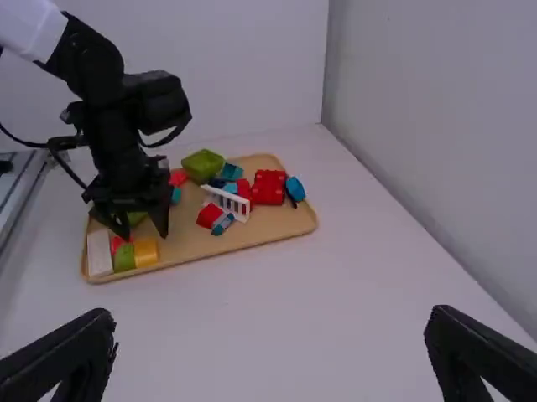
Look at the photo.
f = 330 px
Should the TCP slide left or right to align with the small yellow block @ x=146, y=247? left
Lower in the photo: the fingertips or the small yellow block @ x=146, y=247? the fingertips
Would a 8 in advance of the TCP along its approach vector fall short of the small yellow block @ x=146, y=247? yes
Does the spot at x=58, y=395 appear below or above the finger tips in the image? below
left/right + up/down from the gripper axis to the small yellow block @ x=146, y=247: left: 7.5 in / down: 8.0 in
